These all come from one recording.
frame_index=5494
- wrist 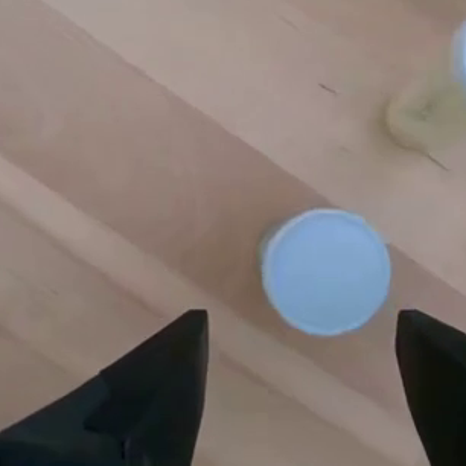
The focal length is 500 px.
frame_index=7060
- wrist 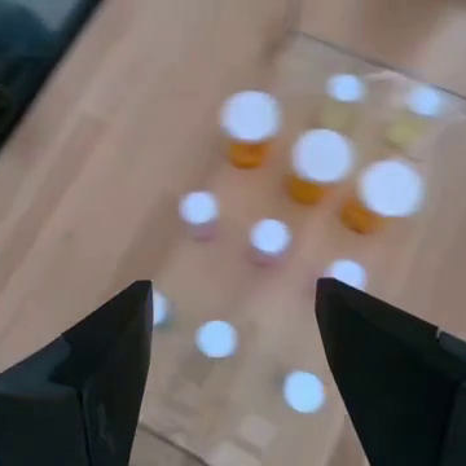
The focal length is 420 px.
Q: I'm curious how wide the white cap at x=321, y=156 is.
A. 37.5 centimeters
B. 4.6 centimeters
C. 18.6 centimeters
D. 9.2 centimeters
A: B
